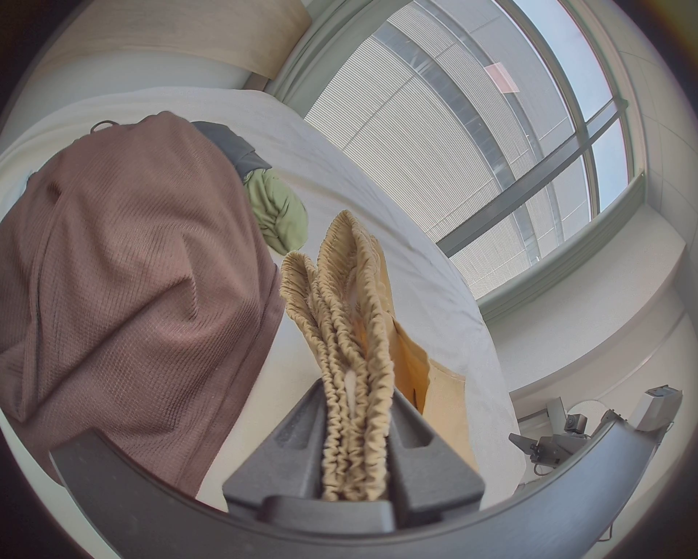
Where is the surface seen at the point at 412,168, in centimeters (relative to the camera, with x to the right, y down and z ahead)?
(40.7, -72.0, 107.6)

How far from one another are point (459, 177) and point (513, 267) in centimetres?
102.8

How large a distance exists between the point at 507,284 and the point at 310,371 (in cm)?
196.9

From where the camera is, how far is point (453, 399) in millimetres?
311

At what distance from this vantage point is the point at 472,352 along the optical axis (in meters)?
0.574

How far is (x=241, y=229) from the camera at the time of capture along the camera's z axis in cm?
17.3

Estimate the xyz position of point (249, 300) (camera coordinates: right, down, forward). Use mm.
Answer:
(-86, 18, 150)

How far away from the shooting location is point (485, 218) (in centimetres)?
117.4

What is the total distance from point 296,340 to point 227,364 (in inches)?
3.02

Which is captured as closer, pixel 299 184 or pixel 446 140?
pixel 299 184

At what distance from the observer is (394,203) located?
3.265 feet

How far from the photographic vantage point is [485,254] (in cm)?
136.7

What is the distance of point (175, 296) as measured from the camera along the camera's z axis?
0.095m

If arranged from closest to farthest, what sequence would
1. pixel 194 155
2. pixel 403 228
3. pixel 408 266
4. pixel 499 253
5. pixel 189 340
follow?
pixel 189 340, pixel 194 155, pixel 408 266, pixel 403 228, pixel 499 253

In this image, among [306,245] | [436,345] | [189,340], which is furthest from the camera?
[436,345]

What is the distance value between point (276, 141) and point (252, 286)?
1.521 feet

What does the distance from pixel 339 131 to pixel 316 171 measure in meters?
0.755

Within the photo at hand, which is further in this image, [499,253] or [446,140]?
[499,253]

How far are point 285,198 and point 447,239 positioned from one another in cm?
146.2

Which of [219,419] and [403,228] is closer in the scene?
[219,419]

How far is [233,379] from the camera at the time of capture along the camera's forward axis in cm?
12.3

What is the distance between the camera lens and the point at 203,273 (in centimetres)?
11.7

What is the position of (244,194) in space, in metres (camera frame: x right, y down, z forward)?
(-0.121, -0.100, 0.190)
